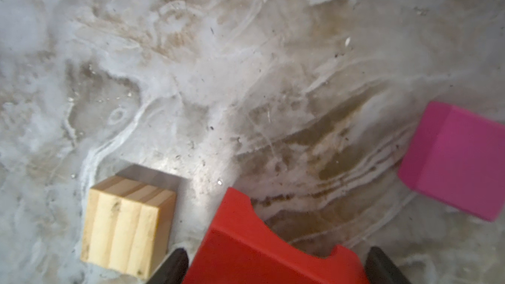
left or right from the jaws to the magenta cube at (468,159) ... right
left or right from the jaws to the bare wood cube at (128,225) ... left
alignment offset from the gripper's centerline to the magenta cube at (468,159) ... right by 64 mm, up by 39 mm
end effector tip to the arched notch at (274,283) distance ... 24 mm
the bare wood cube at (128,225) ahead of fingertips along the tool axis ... 9 mm
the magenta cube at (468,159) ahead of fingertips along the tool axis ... 6 mm
